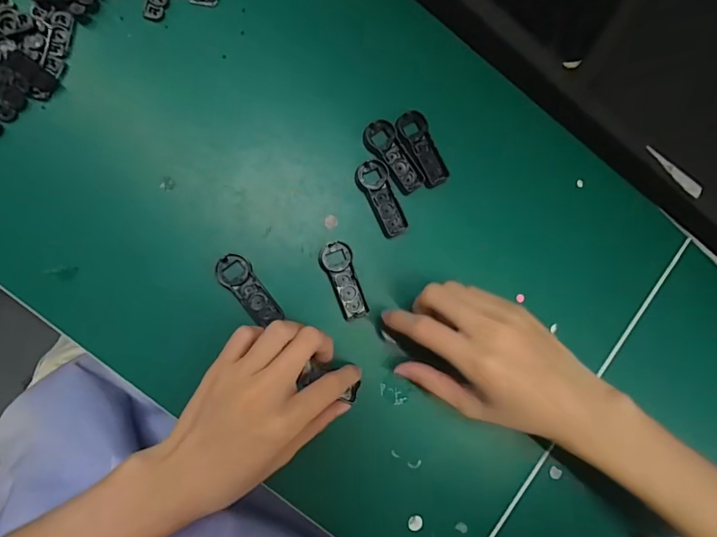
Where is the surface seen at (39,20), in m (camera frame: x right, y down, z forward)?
(-0.197, -0.153, 0.258)

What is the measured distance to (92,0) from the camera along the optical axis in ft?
0.87

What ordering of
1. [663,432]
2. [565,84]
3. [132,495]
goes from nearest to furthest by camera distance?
1. [132,495]
2. [663,432]
3. [565,84]

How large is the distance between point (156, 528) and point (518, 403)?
8.21 inches

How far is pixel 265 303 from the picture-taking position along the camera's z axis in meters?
0.28

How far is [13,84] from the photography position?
0.26 m

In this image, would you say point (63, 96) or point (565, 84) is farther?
point (565, 84)

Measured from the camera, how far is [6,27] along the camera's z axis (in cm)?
25.4

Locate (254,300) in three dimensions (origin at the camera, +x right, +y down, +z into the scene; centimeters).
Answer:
(-6.9, 2.2, 27.7)

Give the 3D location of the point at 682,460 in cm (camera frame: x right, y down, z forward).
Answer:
(19.3, 11.4, 24.9)

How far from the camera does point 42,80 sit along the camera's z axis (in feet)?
0.85

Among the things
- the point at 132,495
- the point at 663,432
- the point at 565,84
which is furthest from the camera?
the point at 565,84

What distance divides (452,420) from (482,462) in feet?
0.13

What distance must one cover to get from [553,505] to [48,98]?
0.45 m

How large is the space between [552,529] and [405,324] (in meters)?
0.21

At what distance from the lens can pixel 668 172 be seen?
316 mm

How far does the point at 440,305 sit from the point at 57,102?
0.891ft

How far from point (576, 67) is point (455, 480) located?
0.32m

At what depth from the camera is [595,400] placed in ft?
0.81

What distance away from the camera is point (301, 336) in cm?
24.5

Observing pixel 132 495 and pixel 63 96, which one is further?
pixel 63 96

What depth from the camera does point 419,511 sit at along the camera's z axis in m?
0.29
